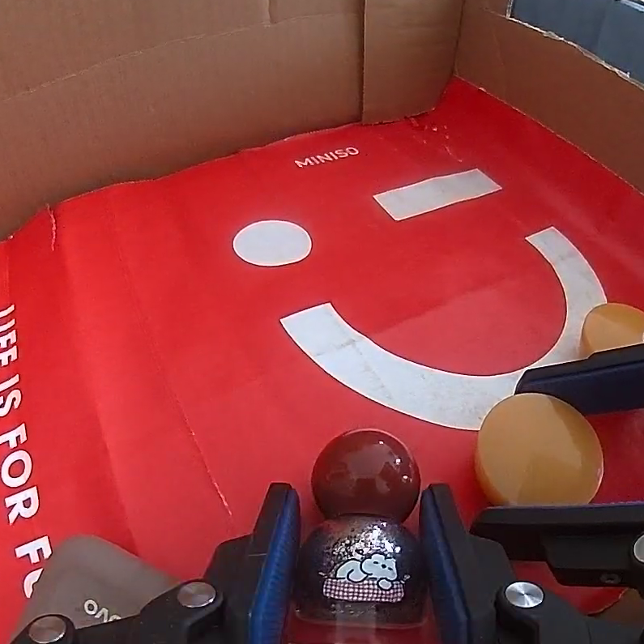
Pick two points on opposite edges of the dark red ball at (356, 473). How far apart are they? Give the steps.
Real size ≈ 2.6 cm
Endpoints: (312, 472), (420, 476)
Size in the image = √((420 − 312)² + (476 − 472)²) = 108 px
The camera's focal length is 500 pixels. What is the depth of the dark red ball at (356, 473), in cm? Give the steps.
Depth = focal length × real size ÷ size in the image = 500 × 2.6 ÷ 108 = 12.0 cm
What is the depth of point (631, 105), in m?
0.175
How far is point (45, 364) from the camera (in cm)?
15.3
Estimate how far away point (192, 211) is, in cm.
20.7
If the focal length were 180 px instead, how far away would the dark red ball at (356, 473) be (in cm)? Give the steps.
Depth = focal length × real size ÷ size in the image = 180 × 2.6 ÷ 108 = 4.3 cm
